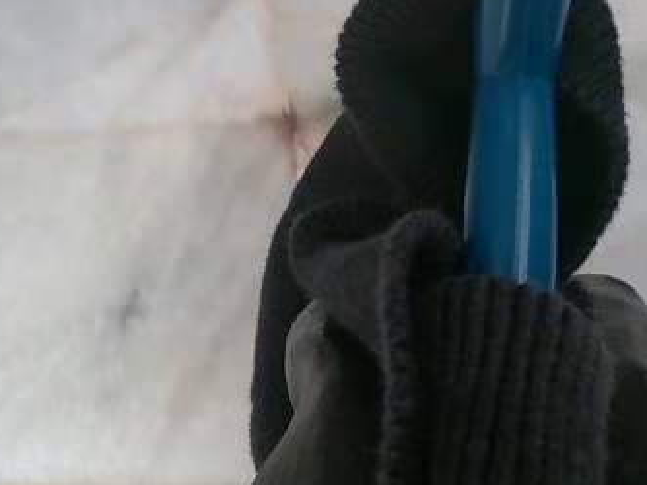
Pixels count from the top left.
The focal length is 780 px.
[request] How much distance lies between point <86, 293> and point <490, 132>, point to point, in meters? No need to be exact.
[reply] Going straight from point <86, 293> to point <490, 132> covers 0.67 m.
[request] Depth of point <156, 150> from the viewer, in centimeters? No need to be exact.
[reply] Point <156, 150> has a depth from the camera of 71 cm.
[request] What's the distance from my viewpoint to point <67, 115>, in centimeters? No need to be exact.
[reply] The z-distance from the camera to point <67, 115> is 74 cm.
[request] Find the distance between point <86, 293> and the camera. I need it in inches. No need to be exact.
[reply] From the viewpoint of this photo, point <86, 293> is 28 in away.
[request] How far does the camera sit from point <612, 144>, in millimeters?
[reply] Measured from the camera, point <612, 144> is 82 mm away.
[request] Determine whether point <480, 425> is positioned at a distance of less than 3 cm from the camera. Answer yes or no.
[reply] No
